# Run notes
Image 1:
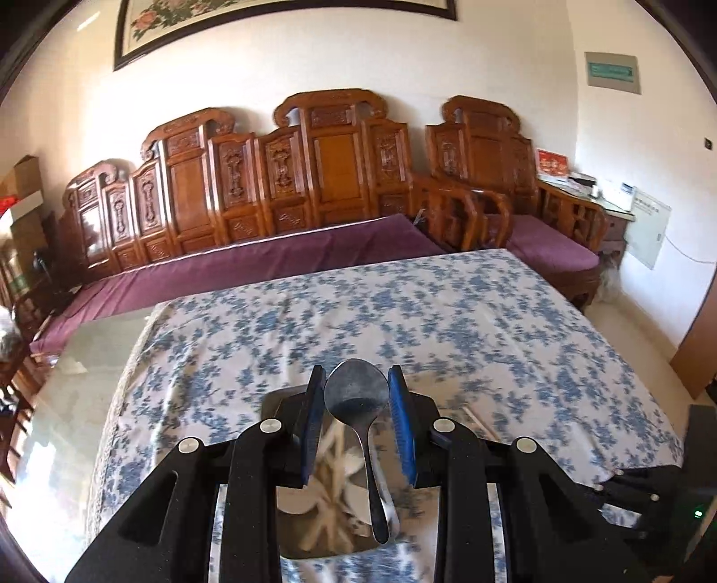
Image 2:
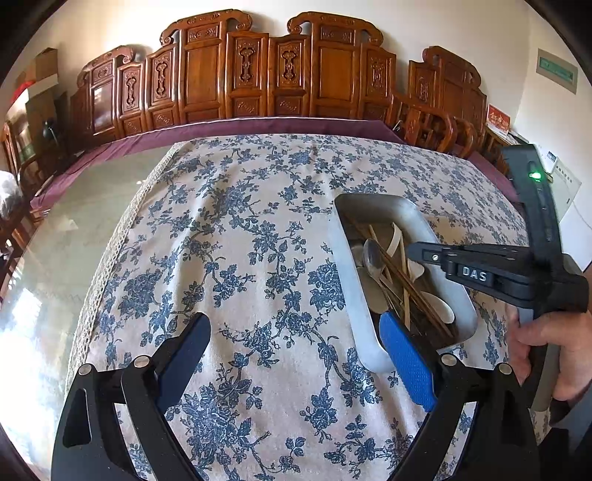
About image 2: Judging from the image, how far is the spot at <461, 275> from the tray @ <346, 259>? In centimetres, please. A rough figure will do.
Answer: My estimate is 12 centimetres.
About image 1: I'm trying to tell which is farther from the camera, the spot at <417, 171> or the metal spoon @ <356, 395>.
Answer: The spot at <417, 171> is further away.
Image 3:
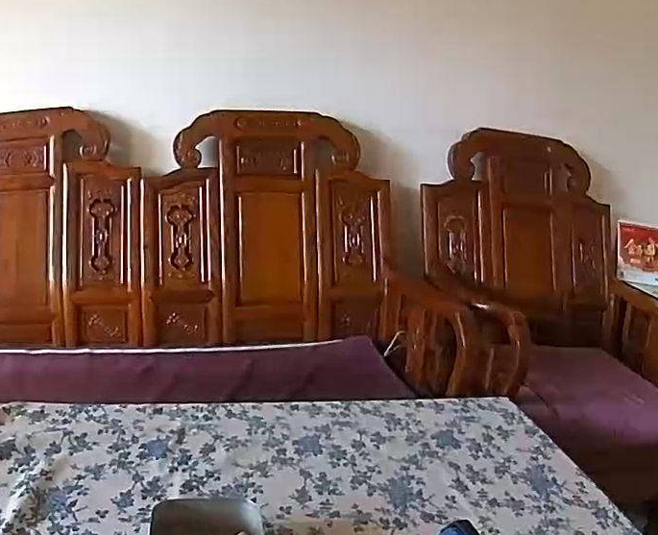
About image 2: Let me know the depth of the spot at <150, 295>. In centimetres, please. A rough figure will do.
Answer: I'd say 23 centimetres.
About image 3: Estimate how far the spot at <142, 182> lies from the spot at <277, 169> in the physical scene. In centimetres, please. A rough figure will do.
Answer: Roughly 38 centimetres.
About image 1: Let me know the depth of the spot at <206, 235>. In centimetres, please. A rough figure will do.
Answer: 114 centimetres or so.
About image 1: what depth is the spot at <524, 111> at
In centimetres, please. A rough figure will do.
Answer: Approximately 111 centimetres.
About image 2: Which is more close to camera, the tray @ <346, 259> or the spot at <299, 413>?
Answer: The spot at <299, 413> is nearer the lens.
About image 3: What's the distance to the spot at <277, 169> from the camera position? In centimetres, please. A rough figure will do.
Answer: The depth is 166 centimetres.
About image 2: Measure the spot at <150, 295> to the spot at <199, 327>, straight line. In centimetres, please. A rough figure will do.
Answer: Just about 18 centimetres.
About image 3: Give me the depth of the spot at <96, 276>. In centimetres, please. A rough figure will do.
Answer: Its depth is about 155 centimetres.
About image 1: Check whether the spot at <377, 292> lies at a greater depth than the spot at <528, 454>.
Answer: Yes
